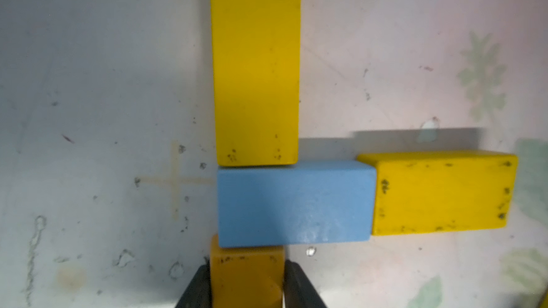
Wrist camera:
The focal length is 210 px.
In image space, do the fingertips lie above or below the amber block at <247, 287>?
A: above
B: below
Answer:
A: above
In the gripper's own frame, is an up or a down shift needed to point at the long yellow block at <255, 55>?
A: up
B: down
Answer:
A: up
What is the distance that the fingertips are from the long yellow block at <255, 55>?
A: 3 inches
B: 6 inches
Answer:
A: 3 inches
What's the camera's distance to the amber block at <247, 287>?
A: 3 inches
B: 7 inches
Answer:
A: 3 inches
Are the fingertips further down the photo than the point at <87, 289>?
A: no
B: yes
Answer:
A: no
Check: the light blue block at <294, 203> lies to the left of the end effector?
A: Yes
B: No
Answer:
B: No
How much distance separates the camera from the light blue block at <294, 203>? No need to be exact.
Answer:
3 inches.
